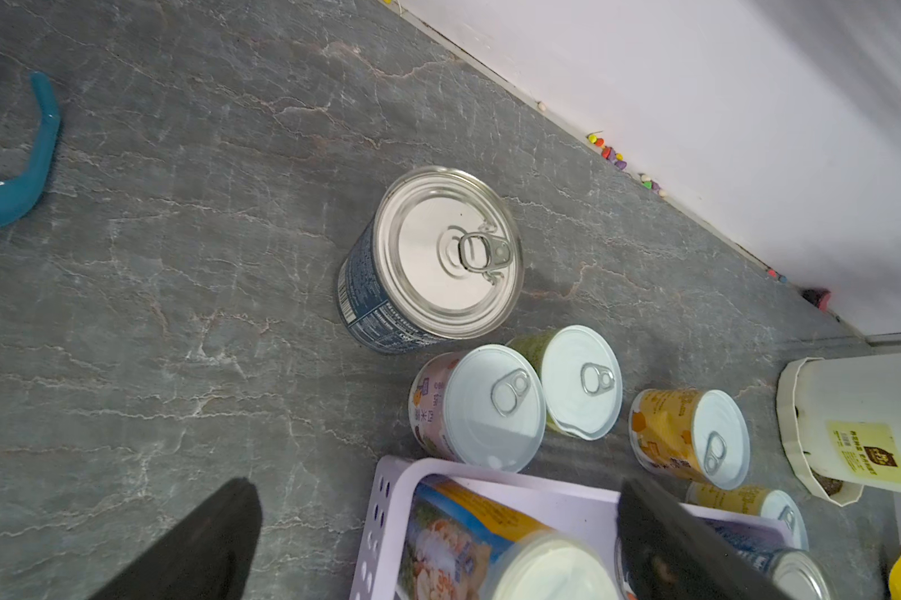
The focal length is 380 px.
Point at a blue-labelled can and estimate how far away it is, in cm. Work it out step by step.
Location: (431, 254)
Edges: (366, 228), (509, 314)
Size in pixels = sqrt((509 - 366)**2 + (314 - 228)**2) = 167 px
Real size ~ 8.5 cm
Depth = focal length * real size / size in pixels = 380 * 8.5 / 167 = 19.3 cm
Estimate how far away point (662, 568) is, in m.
0.075
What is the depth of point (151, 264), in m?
0.232
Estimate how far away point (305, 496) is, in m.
0.240
